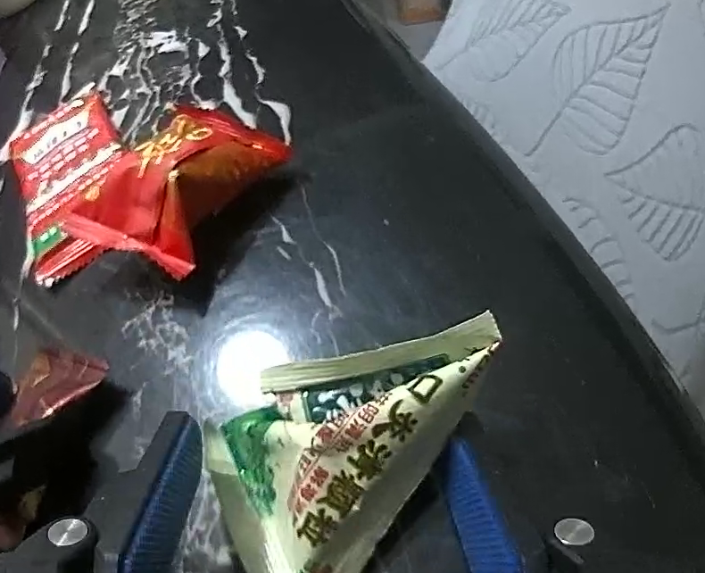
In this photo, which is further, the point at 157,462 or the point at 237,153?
the point at 237,153

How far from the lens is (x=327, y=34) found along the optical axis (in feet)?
0.836

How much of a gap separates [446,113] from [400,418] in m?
0.138

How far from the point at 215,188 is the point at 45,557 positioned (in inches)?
5.10

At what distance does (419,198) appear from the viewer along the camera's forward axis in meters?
0.178

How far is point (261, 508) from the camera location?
0.108 m

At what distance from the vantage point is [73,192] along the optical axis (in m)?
0.201

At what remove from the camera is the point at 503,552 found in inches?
2.99

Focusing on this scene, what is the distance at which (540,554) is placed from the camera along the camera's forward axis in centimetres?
7.2

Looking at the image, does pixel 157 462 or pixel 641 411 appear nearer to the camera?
pixel 157 462

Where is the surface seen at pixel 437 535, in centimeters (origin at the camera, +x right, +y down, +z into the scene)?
(2.0, 5.7, 11.6)

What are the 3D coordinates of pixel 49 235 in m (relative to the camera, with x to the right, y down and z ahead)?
(-0.118, -0.020, 0.191)

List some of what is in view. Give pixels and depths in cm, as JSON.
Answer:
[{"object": "green-and-white triangular packet", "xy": [359, 463], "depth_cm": 10.3}]

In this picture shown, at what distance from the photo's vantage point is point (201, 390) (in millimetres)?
150

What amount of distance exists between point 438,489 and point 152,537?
2.67 inches

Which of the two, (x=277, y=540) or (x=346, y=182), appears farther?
(x=346, y=182)

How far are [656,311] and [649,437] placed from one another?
0.278 meters

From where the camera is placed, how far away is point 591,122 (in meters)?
0.381
